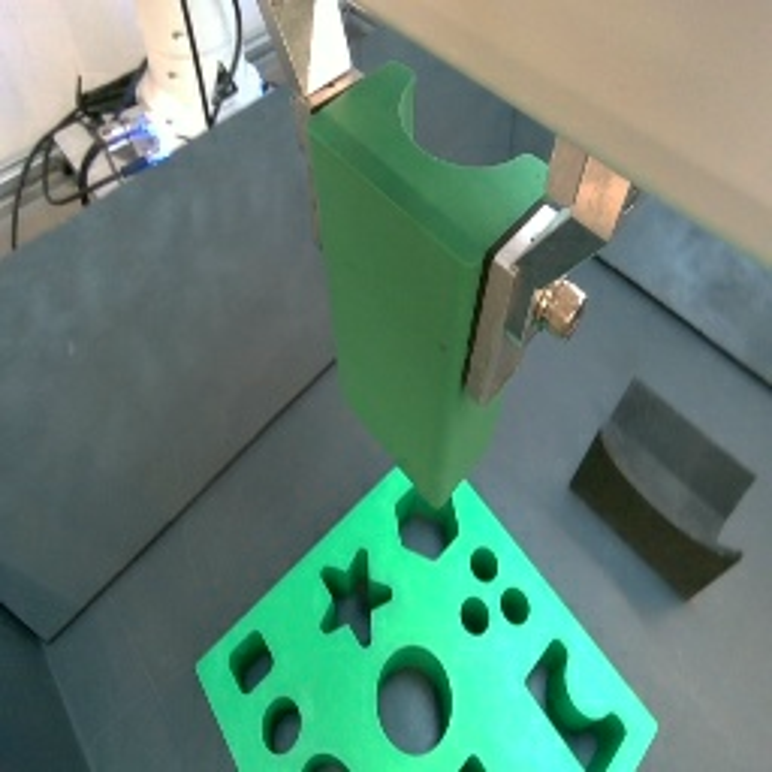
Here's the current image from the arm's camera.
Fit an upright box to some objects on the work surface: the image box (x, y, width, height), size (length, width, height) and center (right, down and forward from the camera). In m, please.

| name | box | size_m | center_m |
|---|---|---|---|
| black curved block | [570, 380, 184, 217] | [0.118, 0.114, 0.064] | [0.254, 0.060, 0.428] |

